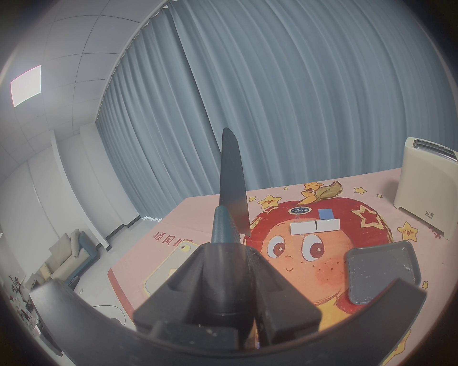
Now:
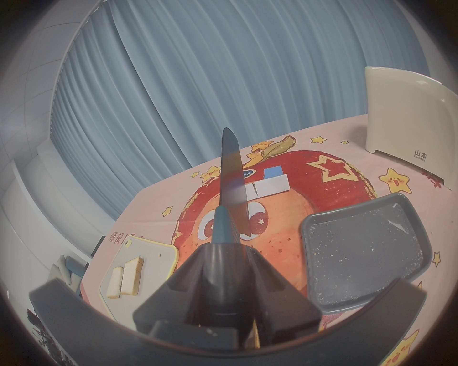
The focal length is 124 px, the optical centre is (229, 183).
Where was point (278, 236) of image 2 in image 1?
[331, 260]
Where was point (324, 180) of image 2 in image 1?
[362, 226]
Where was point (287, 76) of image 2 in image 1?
[334, 117]
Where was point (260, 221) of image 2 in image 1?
[318, 249]
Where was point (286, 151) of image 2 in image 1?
[335, 197]
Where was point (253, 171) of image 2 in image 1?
[309, 209]
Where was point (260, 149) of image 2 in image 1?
[312, 189]
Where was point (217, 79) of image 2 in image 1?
[272, 110]
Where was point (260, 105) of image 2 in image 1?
[307, 141]
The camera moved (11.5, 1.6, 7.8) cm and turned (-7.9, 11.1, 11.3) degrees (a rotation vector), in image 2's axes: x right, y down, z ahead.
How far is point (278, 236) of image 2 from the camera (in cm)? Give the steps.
In image 1: (331, 260)
Lens distortion: too large to triangulate
Depth by eye ≈ 14.3 cm
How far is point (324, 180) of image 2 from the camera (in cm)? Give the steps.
In image 1: (362, 226)
Lens distortion: too large to triangulate
Depth by eye ≈ 17.1 cm
